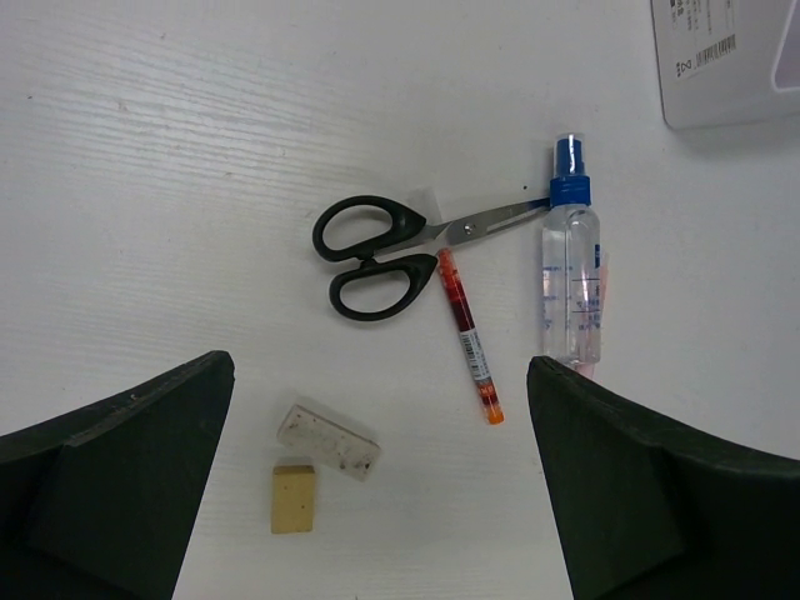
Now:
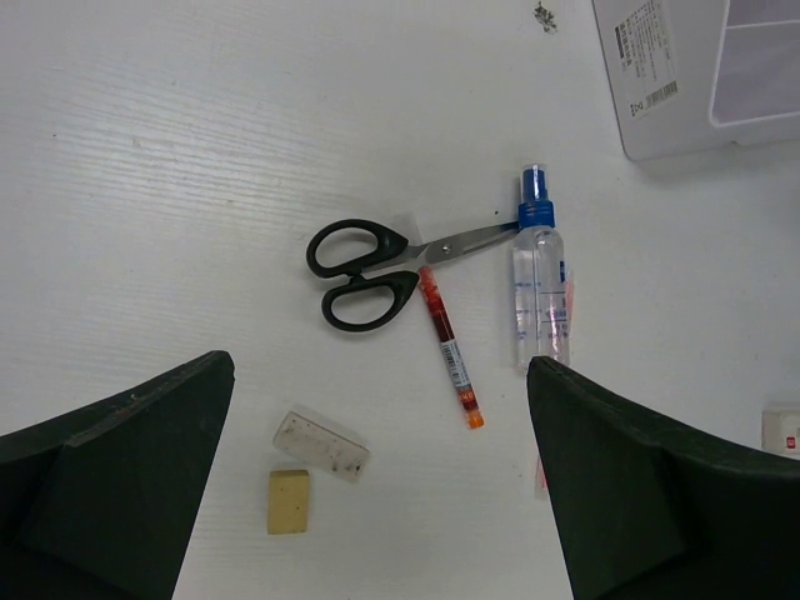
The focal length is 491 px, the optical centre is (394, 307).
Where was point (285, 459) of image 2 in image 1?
[290, 454]
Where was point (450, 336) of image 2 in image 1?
[470, 326]
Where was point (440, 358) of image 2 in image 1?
[459, 348]
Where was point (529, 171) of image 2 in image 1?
[564, 142]
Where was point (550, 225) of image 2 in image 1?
[586, 203]
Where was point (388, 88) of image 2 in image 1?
[406, 43]
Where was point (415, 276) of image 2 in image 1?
[433, 260]
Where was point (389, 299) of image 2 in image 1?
[404, 284]
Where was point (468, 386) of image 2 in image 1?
[488, 380]
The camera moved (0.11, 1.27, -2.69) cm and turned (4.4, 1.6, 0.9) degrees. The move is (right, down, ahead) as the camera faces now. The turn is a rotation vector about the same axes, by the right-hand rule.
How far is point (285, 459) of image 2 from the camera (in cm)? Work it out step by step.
Same point in image 1: (290, 454)
Lens distortion: small
With the camera's turn undone = (290, 454) rotated by (-4.4, -1.6, -0.9) degrees = (275, 499)
Parallax in y = 499 − 459 = 40 px
Pixels from centre = 499 − 307 = 192 px
Depth = (focal length × move down − pixels from centre × move ahead) ÷ parallax = (491 × 1.27 − 192 × (-2.69)) ÷ 40 = (623.57 − (-516.48)) ÷ 40 = 1140.05 ÷ 40 = 28.5 cm
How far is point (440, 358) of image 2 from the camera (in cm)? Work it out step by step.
Same point in image 1: (459, 348)
Lens distortion: small
With the camera's turn undone = (459, 348) rotated by (-4.4, -1.6, -0.9) degrees = (447, 385)
Parallax in y = 385 − 358 = 27 px
Pixels from centre = 385 − 307 = 78 px
Depth = (focal length × move down − pixels from centre × move ahead) ÷ parallax = (491 × 1.27 − 78 × (-2.69)) ÷ 27 = (623.57 − (-209.82)) ÷ 27 = 833.39 ÷ 27 = 30.9 cm
